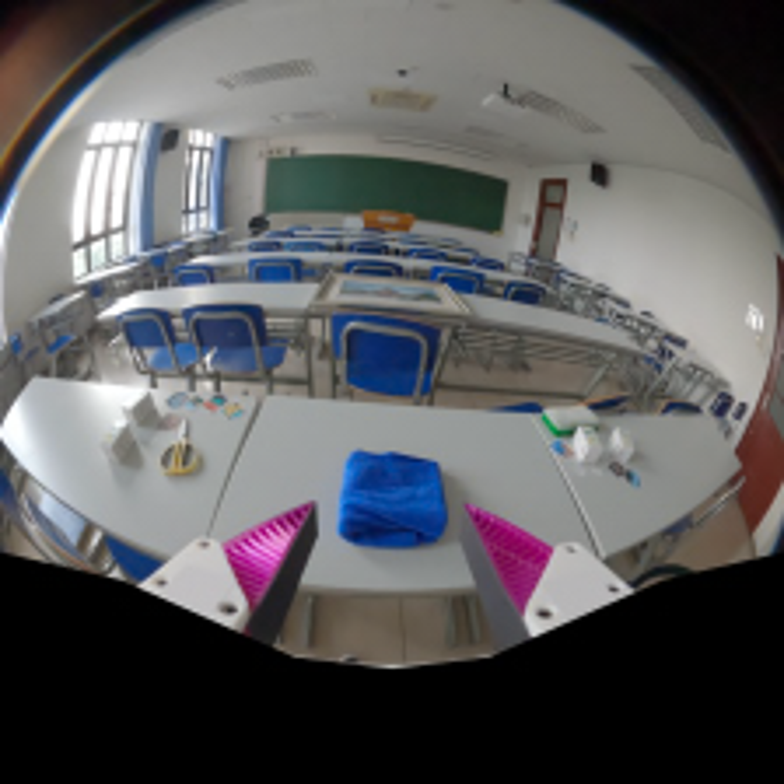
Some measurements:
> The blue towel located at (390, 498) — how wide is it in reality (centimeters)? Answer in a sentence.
Side to side, the width of the blue towel located at (390, 498) is about 14.0 cm.
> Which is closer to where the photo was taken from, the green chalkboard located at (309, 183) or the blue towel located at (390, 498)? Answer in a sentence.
Between the green chalkboard located at (309, 183) and the blue towel located at (390, 498), the one that comes first in depth is the blue towel.
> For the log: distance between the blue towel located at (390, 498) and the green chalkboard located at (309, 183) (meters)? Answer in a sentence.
Measured point to point, the blue towel located at (390, 498) and the green chalkboard located at (309, 183) are 7.188 m apart.
